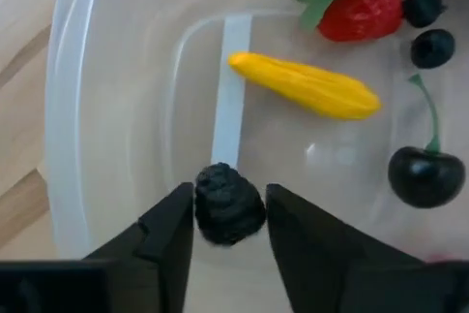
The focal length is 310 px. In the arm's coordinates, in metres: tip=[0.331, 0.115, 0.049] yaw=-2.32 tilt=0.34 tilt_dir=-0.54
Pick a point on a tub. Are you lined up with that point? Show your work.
Tub: pixel (99, 109)
Where the gripper would land: (230, 196)
Error right in the image ≈ -0.069 m
Error up in the image ≈ 0.036 m
Image right, in the arm's axes = (cos(yaw), sin(yaw)) = (cos(-2.32), sin(-2.32)) = (-0.681, -0.732)
Image up, in the arm's axes = (-sin(yaw), cos(yaw)) = (0.732, -0.681)
Move = error right × image right + error up × image up = -0.069 × (-0.681, -0.732) + 0.036 × (0.732, -0.681) = (0.073, 0.026) m
New position = tip + move = (0.331, 0.115) + (0.073, 0.026) = (0.404, 0.141) m
Length of the move = √(0.073² + 0.026²) = 0.077 m
Lined up (within 0.02 m)? 0.077 ≥ 0.02, so no
